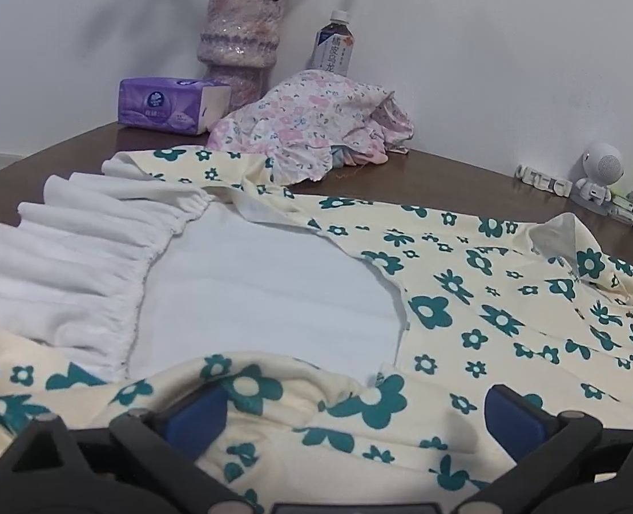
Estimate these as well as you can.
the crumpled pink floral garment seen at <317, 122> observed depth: 510 millimetres
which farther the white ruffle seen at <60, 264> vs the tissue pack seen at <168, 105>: the tissue pack
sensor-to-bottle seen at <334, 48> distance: 626 millimetres
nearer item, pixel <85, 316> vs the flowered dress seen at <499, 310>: pixel <85, 316>
